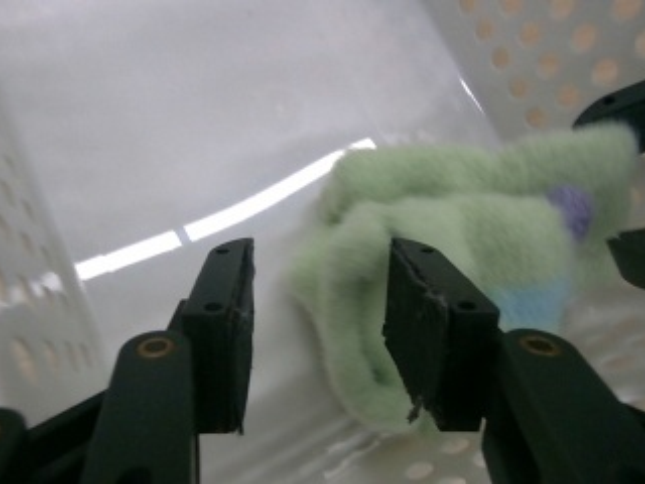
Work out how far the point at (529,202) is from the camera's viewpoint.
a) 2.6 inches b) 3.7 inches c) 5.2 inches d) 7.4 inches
c) 5.2 inches
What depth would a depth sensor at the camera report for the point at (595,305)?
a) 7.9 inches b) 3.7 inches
a) 7.9 inches
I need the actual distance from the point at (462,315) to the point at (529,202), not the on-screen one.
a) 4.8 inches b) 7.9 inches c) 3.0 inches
c) 3.0 inches
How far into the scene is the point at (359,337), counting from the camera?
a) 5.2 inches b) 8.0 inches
a) 5.2 inches
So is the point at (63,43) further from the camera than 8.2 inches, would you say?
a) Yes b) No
b) No
